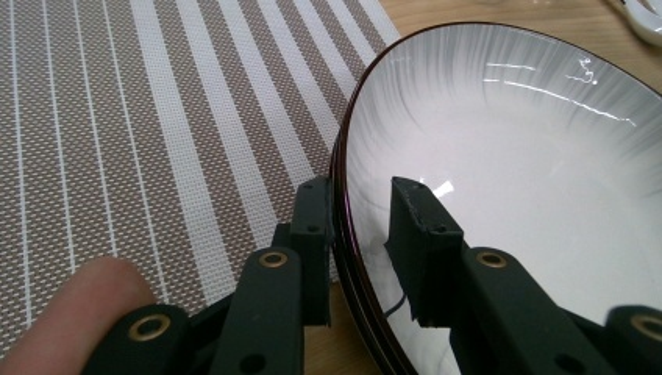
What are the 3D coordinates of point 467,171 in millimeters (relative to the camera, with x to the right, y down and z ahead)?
(63, -7, 157)

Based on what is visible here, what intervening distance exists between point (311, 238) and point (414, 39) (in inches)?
3.52

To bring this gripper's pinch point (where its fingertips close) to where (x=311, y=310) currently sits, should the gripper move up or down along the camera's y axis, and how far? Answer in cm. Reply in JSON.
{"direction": "down", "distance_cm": 2.0}

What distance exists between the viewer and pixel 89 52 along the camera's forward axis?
0.157 m

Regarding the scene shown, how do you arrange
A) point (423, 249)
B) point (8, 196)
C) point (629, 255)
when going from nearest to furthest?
1. point (423, 249)
2. point (8, 196)
3. point (629, 255)

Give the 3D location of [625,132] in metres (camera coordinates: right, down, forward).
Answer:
(0.144, -0.027, 0.164)

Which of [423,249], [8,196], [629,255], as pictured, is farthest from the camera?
[629,255]

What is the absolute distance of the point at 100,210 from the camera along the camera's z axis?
125 millimetres

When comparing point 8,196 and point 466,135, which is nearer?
point 8,196

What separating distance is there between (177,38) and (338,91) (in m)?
0.087

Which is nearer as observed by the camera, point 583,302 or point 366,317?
point 366,317

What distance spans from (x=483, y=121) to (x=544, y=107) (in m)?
0.035

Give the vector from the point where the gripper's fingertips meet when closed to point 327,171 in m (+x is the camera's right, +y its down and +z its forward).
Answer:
(-0.011, -0.015, 0.042)

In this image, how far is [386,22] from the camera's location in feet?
0.724

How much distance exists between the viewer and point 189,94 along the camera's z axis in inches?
6.23

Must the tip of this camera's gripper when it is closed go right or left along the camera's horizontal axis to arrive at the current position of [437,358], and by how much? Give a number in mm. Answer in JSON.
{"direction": "right", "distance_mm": 22}

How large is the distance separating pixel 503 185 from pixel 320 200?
113 mm

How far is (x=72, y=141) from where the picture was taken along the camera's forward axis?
0.441 ft

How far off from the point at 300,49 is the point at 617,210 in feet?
0.605

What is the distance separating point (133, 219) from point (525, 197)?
0.170 metres

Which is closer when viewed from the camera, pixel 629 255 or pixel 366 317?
pixel 366 317

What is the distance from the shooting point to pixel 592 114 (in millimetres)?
168

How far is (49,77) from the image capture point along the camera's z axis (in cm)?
14.6

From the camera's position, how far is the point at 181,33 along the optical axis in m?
0.175

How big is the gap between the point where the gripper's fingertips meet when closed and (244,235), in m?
0.048

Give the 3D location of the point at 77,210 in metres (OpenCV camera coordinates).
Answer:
(-0.092, 0.008, 0.123)

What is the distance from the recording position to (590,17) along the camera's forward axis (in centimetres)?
29.2
